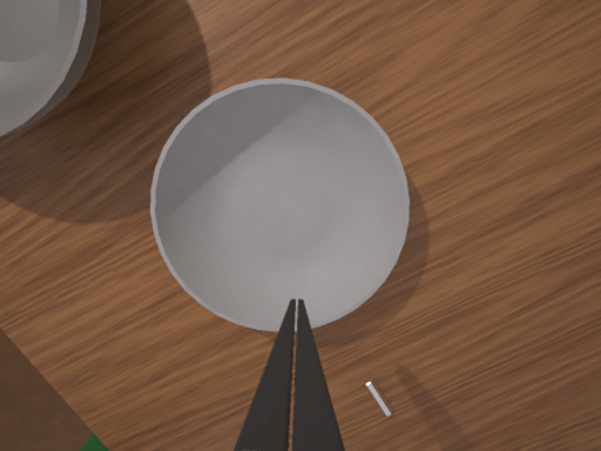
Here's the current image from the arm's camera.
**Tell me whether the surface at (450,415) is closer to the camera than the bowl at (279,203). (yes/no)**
no

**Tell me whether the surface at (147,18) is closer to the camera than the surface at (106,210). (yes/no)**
yes

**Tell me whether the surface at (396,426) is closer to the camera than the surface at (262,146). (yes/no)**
no

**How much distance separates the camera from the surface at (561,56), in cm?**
22.0 cm

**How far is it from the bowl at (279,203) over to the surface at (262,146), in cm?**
4.3 cm

